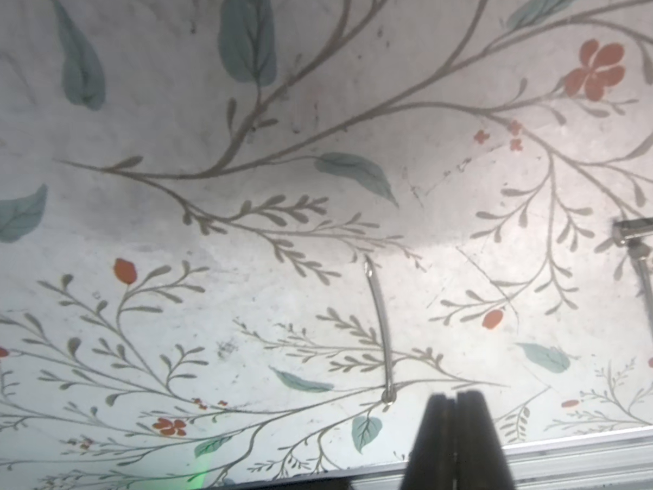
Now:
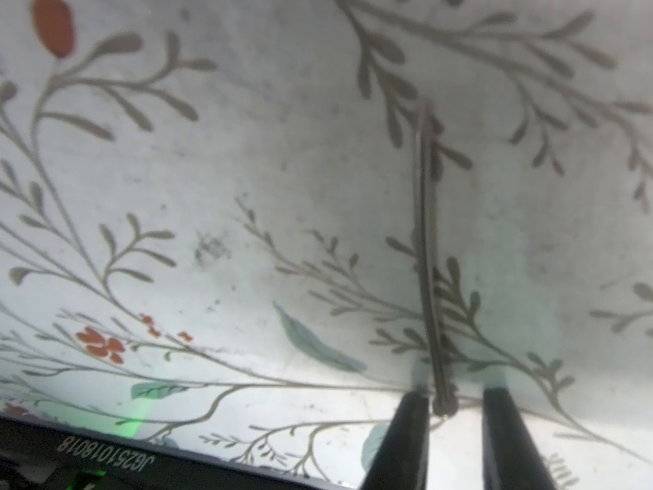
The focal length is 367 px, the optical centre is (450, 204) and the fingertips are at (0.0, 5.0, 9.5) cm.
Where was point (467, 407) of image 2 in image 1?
[398, 389]
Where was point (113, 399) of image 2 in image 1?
[183, 463]
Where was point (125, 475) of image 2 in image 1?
out of view
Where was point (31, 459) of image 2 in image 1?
out of view
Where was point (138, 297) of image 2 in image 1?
[189, 389]
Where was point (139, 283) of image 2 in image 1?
[188, 380]
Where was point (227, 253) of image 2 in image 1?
[235, 348]
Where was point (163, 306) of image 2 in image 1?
[205, 389]
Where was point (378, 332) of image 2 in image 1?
[331, 363]
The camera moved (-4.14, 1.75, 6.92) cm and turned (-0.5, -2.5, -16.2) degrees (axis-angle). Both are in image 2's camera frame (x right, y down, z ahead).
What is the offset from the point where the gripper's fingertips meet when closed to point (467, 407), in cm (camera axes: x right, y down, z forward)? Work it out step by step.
Same point in image 1: (398, 389)
Lens distortion: small
Without the rotation = (398, 389) rotated by (0.5, 2.5, 16.2) degrees = (366, 364)
Shift in x = 366 − 467 = -101 px
Pixels from centre = 366 − 450 = -84 px
Depth = (focal length × move right − pixels from centre × move ahead) ÷ shift = (367 × (-4.14) − (-84) × 6.92) ÷ (-101) = (-1519.38 − (-581.28)) ÷ (-101) = -938.1 ÷ (-101) = 9.3 cm
Right of the camera ≈ 0.4 cm
Down from the camera ≈ 4.8 cm
From the fingertips = (right, down, depth) − fingertips = (0.4, 4.8, 9.3) − (0.0, 5.0, 9.5) = (0.4, -0.2, -0.2) cm
Is that point where the fingertips would close? yes
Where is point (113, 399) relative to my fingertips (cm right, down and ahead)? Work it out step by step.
Same point in image 1: (183, 463)
Lens distortion: small, but non-square pixels can throw off triangulation
Estimated depth ≈ 13.1 cm
Right of the camera ≈ -12.1 cm
Down from the camera ≈ 6.6 cm
From the fingertips = (right, down, depth) − fingertips = (-12.1, 6.6, 13.1) − (0.0, 5.0, 9.5) = (-12.1, 1.6, 3.6) cm
Is that point where the fingertips would close? no
